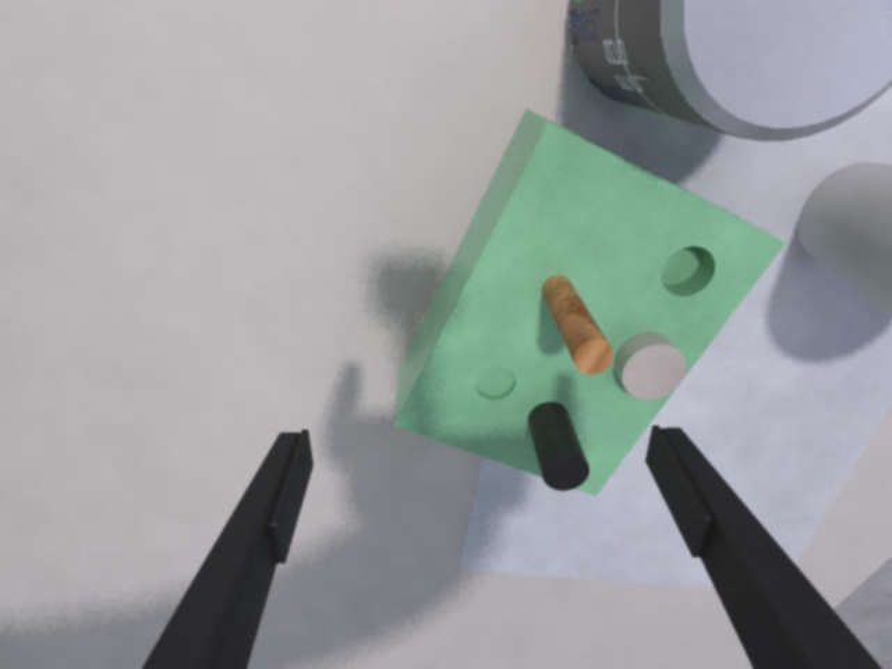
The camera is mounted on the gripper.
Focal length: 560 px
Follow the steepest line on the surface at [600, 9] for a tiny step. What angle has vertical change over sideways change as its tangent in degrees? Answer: 90
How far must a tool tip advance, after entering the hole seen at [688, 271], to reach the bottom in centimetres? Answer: 1.4
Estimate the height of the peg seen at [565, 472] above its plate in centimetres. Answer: 3.8
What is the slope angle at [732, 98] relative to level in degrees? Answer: 0
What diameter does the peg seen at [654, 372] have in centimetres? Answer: 2.7
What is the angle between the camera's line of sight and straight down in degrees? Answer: 27
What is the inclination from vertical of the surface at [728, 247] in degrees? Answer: 90
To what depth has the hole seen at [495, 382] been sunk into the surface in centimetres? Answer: 0.4
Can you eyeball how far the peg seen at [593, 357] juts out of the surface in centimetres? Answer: 5.8
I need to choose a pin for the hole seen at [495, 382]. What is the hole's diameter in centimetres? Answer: 1.8
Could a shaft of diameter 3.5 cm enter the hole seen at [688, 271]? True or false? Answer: false
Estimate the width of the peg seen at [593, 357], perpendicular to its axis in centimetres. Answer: 1.3
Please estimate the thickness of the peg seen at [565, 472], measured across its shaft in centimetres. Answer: 2.0
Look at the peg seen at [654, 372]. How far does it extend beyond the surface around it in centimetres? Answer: 1.2
